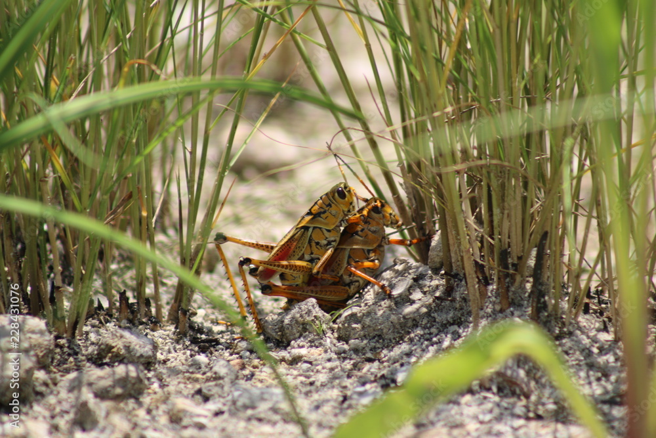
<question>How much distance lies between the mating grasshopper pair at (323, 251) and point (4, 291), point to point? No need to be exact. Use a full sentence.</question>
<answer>The vector from the mating grasshopper pair at (323, 251) to point (4, 291) has a length of 12 centimeters.</answer>
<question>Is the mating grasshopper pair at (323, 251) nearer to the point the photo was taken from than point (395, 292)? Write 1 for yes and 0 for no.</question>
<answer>0</answer>
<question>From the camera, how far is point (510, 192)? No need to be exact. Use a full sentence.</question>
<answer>From the lens, point (510, 192) is about 22 centimeters away.</answer>
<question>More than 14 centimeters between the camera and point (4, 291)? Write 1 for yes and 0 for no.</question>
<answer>1</answer>
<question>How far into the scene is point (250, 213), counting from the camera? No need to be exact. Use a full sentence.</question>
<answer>The distance from the camera to point (250, 213) is 40 centimeters.</answer>
